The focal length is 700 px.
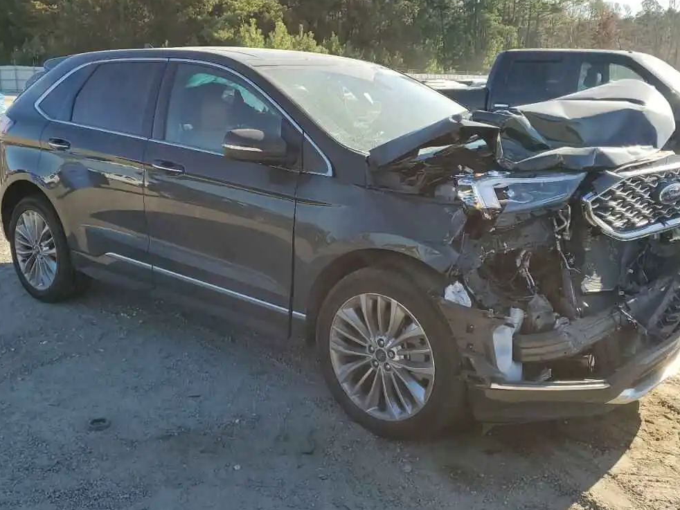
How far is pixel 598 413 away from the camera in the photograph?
3.23 metres

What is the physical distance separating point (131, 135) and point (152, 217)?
595mm

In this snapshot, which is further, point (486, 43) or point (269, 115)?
point (486, 43)

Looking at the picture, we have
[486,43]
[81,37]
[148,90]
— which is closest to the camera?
[148,90]

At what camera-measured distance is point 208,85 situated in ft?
14.2

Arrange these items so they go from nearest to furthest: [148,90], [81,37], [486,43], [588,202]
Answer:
1. [588,202]
2. [148,90]
3. [81,37]
4. [486,43]

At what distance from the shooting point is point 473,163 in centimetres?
338

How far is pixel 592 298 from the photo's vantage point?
3.28 m

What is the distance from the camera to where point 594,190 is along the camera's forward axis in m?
3.02

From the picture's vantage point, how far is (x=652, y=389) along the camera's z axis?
11.1 ft

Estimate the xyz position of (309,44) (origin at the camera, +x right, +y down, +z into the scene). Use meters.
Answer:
(-1.65, -11.50, 38.05)

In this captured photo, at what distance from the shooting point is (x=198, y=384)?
4205mm

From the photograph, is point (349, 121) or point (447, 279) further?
point (349, 121)

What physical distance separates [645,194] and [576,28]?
7372 cm

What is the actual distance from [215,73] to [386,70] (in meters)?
1.39

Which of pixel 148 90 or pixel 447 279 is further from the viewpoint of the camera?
pixel 148 90

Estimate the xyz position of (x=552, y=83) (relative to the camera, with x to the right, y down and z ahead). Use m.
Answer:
(2.76, -2.23, 9.06)

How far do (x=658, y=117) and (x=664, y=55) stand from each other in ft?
233

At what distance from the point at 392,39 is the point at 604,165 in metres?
58.4

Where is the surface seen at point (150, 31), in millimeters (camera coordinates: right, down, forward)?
(-13189, -15573, 48460)

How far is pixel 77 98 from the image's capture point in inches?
203

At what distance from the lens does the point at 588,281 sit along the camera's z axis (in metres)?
3.28

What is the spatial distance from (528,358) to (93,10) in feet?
168
